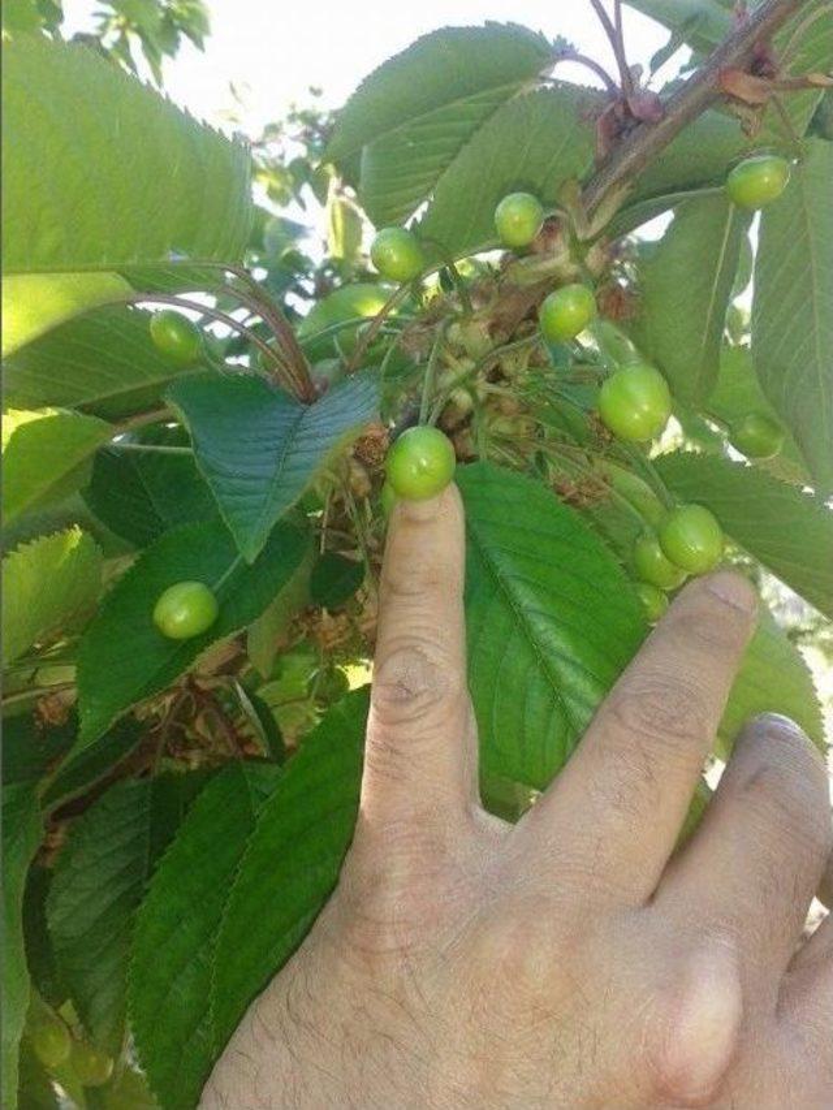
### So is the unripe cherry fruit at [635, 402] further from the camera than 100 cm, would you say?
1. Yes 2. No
2

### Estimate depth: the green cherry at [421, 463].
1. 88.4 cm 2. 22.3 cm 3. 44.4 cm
3

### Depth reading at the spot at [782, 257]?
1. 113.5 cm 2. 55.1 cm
2

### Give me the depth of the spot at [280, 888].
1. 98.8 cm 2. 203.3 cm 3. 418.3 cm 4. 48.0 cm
4

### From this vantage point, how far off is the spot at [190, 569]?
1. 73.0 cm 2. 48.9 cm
2

